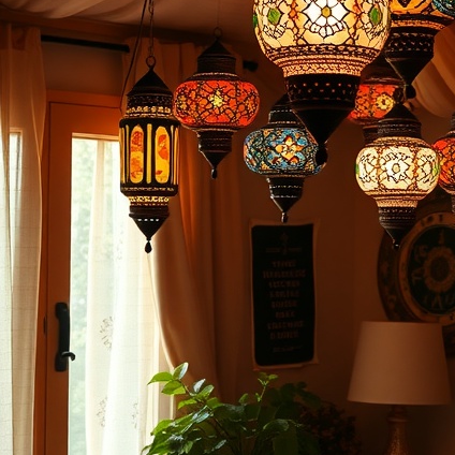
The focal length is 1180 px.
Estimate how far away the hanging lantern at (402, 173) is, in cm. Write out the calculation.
Endpoints: (402, 102), (395, 244)
Physical size ≈ 38.4 cm
Size in pixels = sqrt((402 - 395)^2 + (244 - 102)^2) = 142 px
Distance from the camera = focal length * physical size / size in pixels = 1180 * 38.4 / 142 = 319.1 cm
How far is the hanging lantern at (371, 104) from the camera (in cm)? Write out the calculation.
Endpoints: (391, 67), (363, 137)
Physical size ≈ 22.1 cm
Size in pixels = sqrt((391 - 363)^2 + (137 - 67)^2) = 75 px
Distance from the camera = focal length * physical size / size in pixels = 1180 * 22.1 / 75 = 347.7 cm
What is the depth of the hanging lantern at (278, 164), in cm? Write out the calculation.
Endpoints: (286, 94), (283, 222)
Physical size ≈ 36.3 cm
Size in pixels = sqrt((286 - 283)^2 + (222 - 94)^2) = 128 px
Distance from the camera = focal length * physical size / size in pixels = 1180 * 36.3 / 128 = 334.6 cm
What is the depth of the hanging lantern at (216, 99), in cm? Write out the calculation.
Endpoints: (217, 38), (213, 177)
Physical size ≈ 38.9 cm
Size in pixels = sqrt((217 - 213)^2 + (177 - 38)^2) = 139 px
Distance from the camera = focal length * physical size / size in pixels = 1180 * 38.9 / 139 = 330.2 cm
